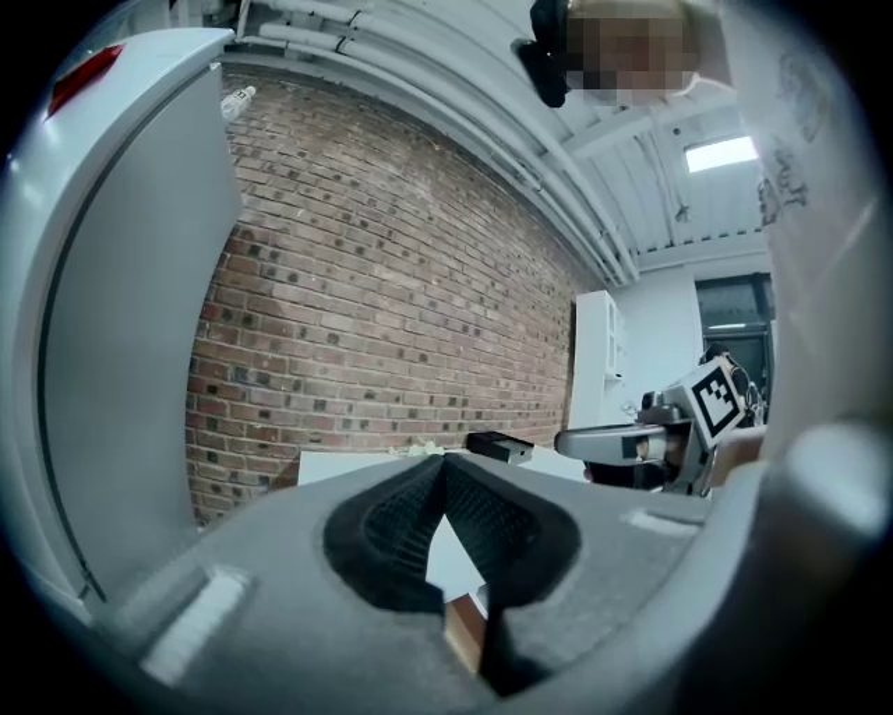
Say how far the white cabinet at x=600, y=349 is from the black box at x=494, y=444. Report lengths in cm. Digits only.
121.6
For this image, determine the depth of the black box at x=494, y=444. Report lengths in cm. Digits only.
87.7
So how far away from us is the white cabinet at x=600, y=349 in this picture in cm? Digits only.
143.3
